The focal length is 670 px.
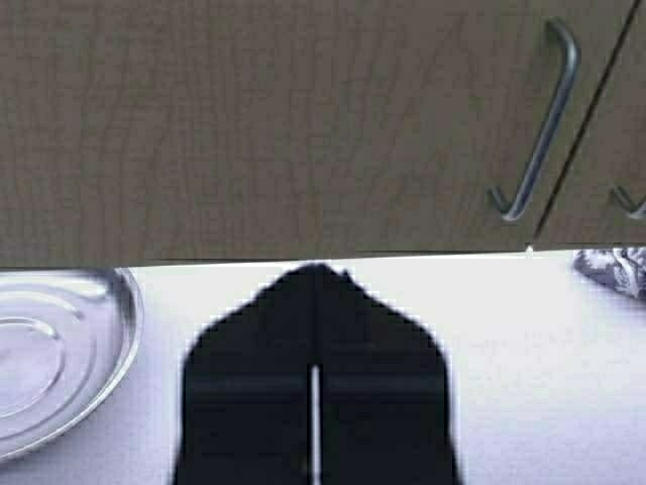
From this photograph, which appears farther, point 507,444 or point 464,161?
point 507,444

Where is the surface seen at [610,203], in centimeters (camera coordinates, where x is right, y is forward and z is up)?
(18.6, 43.8, 3.7)

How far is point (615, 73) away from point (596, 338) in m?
0.522

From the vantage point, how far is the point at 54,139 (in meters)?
0.331

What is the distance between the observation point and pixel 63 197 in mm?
352

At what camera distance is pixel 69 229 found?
360 millimetres

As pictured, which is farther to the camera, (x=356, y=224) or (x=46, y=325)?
(x=46, y=325)

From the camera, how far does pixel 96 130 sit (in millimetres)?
332

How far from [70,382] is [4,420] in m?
0.075

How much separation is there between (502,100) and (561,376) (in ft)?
1.658

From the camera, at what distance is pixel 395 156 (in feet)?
1.232

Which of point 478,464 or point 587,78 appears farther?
point 478,464

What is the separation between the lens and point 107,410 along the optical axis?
723 millimetres

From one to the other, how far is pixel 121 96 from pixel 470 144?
0.191 metres

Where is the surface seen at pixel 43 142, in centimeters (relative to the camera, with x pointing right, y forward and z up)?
(-13.8, 33.1, 5.8)

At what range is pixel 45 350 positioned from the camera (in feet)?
2.509

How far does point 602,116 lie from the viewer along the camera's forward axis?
0.396 metres

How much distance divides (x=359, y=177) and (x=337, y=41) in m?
0.081

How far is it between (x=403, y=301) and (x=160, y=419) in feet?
1.080

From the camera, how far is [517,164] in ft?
1.305

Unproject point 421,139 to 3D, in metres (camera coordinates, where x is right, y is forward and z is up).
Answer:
(0.054, 0.373, 0.067)
